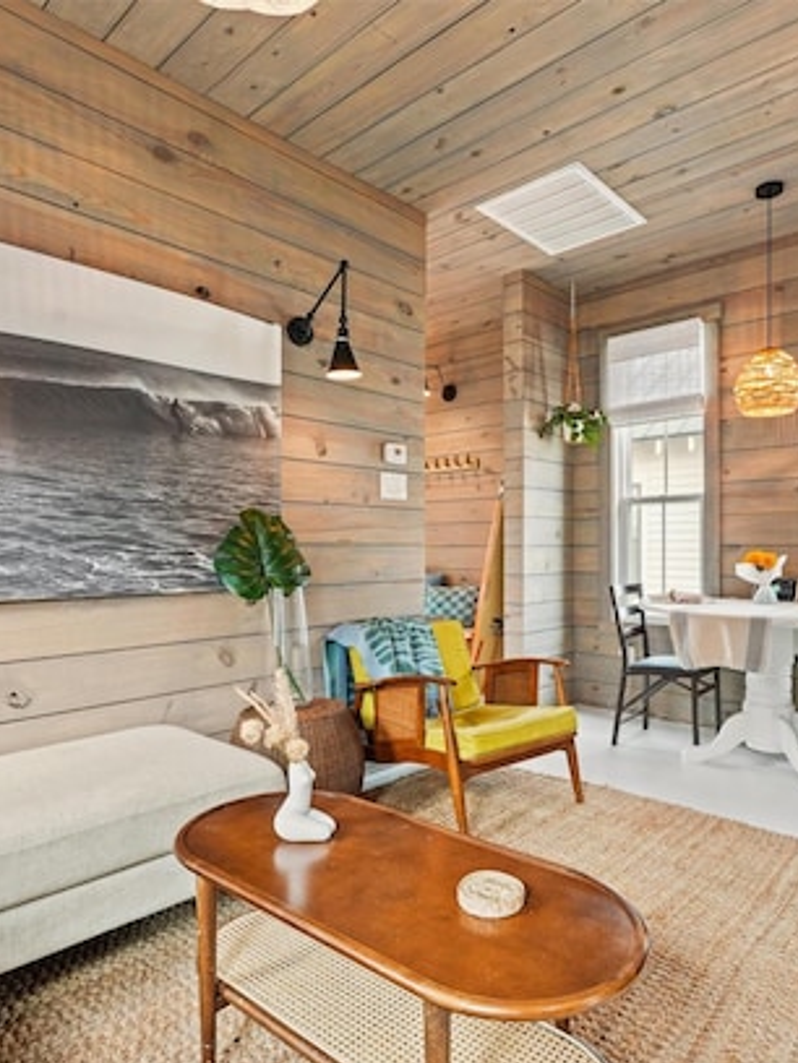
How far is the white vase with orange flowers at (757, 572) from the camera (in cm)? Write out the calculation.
Endpoints: (760, 548), (760, 603)
Actual span ≈ 30.1 cm
Span in the image = 603 - 548 = 55 px
Focal length ≈ 700 px
Depth = focal length × actual span / span in the image = 700 × 30.1 / 55 = 383.1 cm
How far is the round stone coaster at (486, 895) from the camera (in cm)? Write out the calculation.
Endpoints: (455, 894), (526, 894)
Actual span ≈ 12.9 cm
Span in the image = 526 - 455 = 71 px
Depth = focal length × actual span / span in the image = 700 × 12.9 / 71 = 127.2 cm
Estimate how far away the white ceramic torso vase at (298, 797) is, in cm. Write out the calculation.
Endpoints: (304, 760), (304, 843)
Actual span ≈ 18.8 cm
Span in the image = 843 - 760 = 83 px
Depth = focal length × actual span / span in the image = 700 × 18.8 / 83 = 158.6 cm
